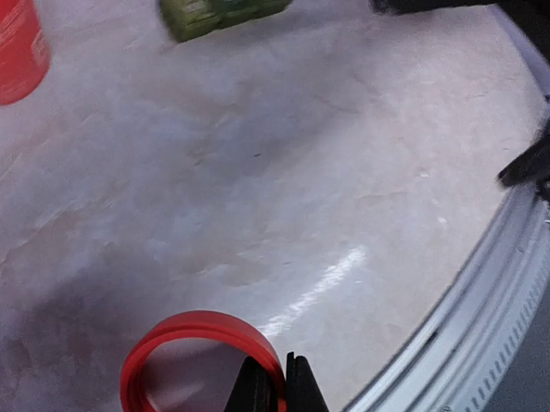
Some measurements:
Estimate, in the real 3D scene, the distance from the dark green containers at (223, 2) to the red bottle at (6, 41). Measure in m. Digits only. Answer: 0.130
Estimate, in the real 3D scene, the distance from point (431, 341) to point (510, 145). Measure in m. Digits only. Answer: 0.258
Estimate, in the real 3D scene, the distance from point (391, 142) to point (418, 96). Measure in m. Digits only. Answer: 0.067
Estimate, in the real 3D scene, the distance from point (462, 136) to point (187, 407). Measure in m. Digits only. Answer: 0.306
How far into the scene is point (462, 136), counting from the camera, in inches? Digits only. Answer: 10.8
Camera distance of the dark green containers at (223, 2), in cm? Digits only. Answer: 17.7
